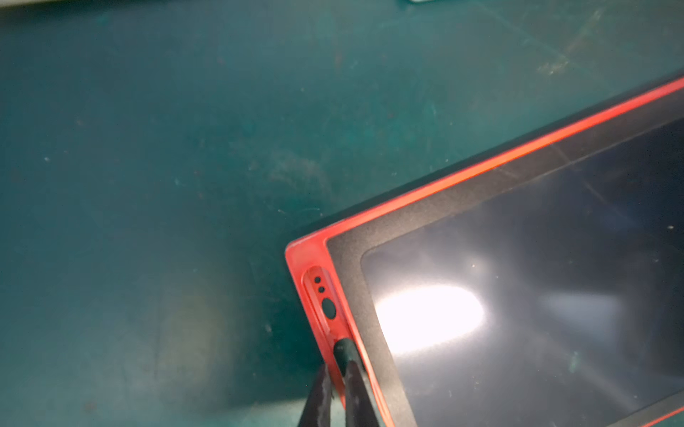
Q: What's the distance to the point at (473, 92) from the camera position?
(A) 0.143 m
(B) 0.084 m
A: (B) 0.084 m
Q: need distance the dark stylus seen at (343, 347) to the point at (473, 92)
(A) 0.186 m
(B) 0.052 m
(C) 0.099 m
(D) 0.350 m
A: (C) 0.099 m
Q: What distance separates the point at (517, 17) from the camera?
(A) 0.139 m
(B) 0.410 m
(C) 0.081 m
(D) 0.239 m
A: (C) 0.081 m
Q: Estimate the depth separation of the point at (414, 319) relative to the point at (205, 57).
(A) 0.047 m
(B) 0.031 m
(C) 0.020 m
A: (C) 0.020 m
Q: the depth at the point at (421, 342)?
(A) 0.140 m
(B) 0.097 m
(C) 0.067 m
(D) 0.203 m
A: (B) 0.097 m
Q: depth from camera for the dark stylus seen at (343, 347)
(A) 0.091 m
(B) 0.049 m
(C) 0.168 m
A: (A) 0.091 m
